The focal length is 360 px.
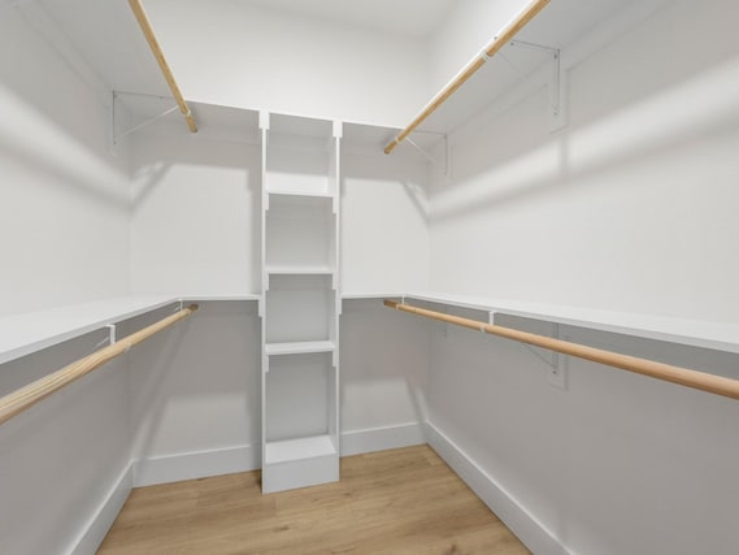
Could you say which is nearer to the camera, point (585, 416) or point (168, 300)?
point (585, 416)

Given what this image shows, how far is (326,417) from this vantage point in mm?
2258

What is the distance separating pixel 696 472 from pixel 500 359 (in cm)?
84

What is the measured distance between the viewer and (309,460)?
1969mm

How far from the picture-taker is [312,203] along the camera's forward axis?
7.02 ft

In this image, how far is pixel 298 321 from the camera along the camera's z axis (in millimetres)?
2216

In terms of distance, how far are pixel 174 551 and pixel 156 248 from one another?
142cm

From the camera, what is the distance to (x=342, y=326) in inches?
91.7

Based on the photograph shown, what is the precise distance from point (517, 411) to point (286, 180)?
176 cm

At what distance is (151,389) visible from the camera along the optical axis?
2.03m

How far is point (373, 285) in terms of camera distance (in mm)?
2368

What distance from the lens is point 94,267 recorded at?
5.15ft

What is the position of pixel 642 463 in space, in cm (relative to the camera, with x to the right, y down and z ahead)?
(82, 56, 106)

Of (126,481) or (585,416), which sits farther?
(126,481)

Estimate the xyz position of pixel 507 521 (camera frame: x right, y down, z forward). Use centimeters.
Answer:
(62, 110, 160)

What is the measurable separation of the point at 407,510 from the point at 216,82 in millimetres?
2496

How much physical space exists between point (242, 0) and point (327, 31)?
50cm

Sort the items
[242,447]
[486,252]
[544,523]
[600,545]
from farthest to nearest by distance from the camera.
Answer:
[242,447] > [486,252] > [544,523] > [600,545]

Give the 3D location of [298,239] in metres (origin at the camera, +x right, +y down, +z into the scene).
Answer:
(-0.42, -0.23, 2.20)

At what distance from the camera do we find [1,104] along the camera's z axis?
3.48 ft

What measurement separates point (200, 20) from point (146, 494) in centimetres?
258

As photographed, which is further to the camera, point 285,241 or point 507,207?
point 285,241

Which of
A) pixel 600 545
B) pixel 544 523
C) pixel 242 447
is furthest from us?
pixel 242 447
